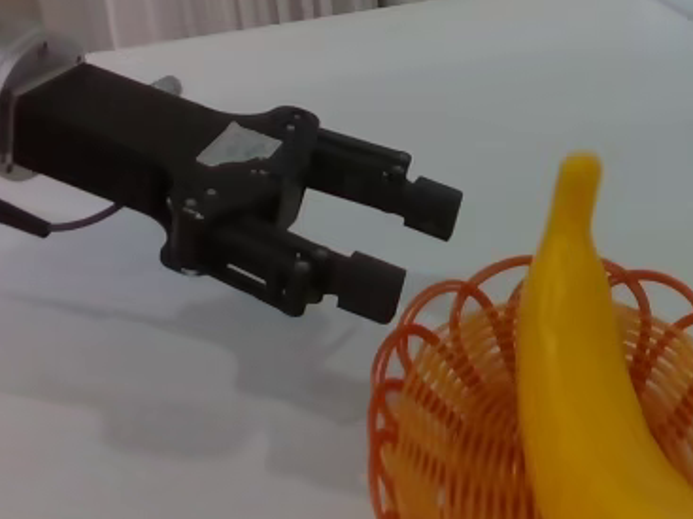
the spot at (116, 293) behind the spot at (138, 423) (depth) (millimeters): 76
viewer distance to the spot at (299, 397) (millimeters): 418
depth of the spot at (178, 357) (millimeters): 444
